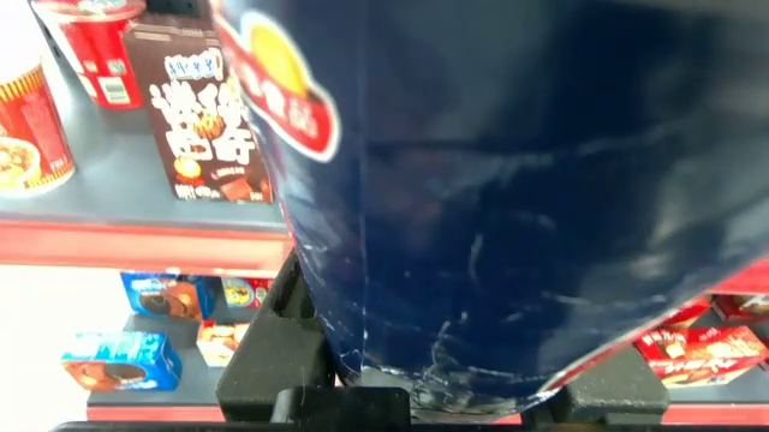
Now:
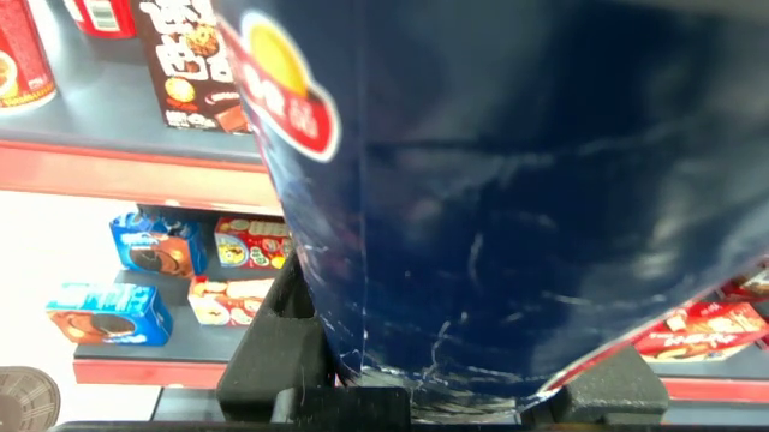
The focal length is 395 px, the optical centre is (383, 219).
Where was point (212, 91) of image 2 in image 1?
[217, 168]
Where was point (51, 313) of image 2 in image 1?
[65, 364]
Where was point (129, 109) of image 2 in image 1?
[140, 182]
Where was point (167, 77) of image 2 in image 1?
[176, 158]
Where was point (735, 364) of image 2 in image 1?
[738, 387]
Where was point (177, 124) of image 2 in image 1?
[185, 196]
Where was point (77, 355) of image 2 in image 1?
[90, 403]
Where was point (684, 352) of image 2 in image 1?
[686, 377]
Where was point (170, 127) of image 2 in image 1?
[178, 199]
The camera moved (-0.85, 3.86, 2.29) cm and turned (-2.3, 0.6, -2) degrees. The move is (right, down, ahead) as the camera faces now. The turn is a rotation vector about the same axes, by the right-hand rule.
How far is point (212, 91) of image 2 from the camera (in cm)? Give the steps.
Same point in image 1: (217, 168)
Lens distortion: small
With the camera's turn undone = (217, 168) rotated by (2.3, -0.6, 2) degrees = (213, 146)
Parallax in y = 146 − 91 = 55 px
Pixels from centre = 146 − 219 = -73 px
Depth = (focal length × move down − pixels from centre × move ahead) / parallax = (395 × 3.86 − (-73) × 2.29) / 55 = (1524.7 − (-167.17)) / 55 = 1691.87 / 55 = 30.8 cm
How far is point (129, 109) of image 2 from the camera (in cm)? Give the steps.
Same point in image 1: (140, 182)
Lens distortion: small
With the camera's turn undone = (140, 182) rotated by (2.3, -0.6, 2) degrees = (135, 157)
Parallax in y = 157 − 109 = 48 px
Pixels from centre = 157 − 219 = -62 px
Depth = (focal length × move down − pixels from centre × move ahead) / parallax = (395 × 3.86 − (-62) × 2.29) / 48 = (1524.7 − (-141.98)) / 48 = 1666.68 / 48 = 34.7 cm
